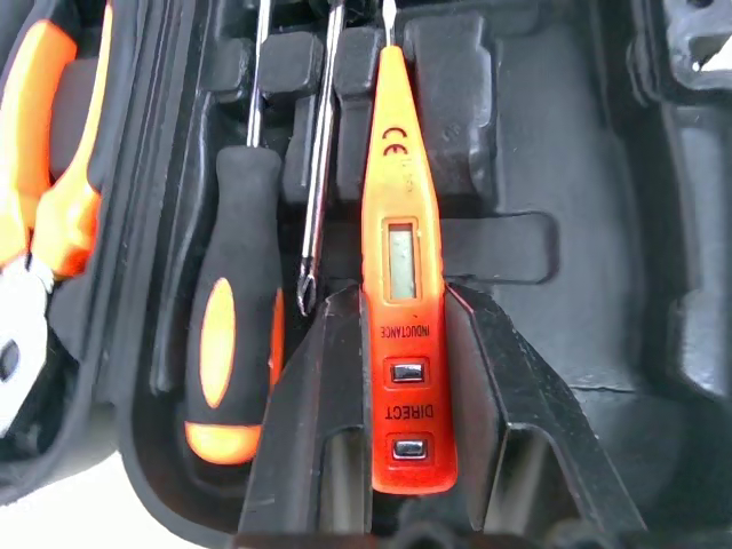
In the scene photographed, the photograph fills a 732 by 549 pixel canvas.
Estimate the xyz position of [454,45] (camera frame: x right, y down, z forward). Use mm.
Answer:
(23, -59, 114)

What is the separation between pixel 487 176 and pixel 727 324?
58 mm

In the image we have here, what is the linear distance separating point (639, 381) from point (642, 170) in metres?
0.05

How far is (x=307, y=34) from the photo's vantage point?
125 mm

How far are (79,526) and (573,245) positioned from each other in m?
0.15

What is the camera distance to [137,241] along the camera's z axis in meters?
0.12

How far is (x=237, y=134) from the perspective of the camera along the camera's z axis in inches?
5.25

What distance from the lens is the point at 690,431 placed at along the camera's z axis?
0.315 ft

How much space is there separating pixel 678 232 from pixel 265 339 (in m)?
0.10

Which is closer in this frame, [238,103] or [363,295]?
[363,295]

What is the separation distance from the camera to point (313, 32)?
0.439 ft

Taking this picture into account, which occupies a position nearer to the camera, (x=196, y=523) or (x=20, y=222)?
(x=196, y=523)

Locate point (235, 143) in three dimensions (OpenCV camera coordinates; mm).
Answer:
(-38, -39, 132)

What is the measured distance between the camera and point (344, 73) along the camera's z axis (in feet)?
0.39

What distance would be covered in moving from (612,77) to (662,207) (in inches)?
1.48

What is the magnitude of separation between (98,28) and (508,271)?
16.0cm

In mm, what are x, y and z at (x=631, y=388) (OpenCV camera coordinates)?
(61, 26, 102)

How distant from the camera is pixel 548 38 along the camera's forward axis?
124 millimetres

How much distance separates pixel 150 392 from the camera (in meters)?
0.11

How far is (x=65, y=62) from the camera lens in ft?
0.50

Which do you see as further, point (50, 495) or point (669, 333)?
point (50, 495)
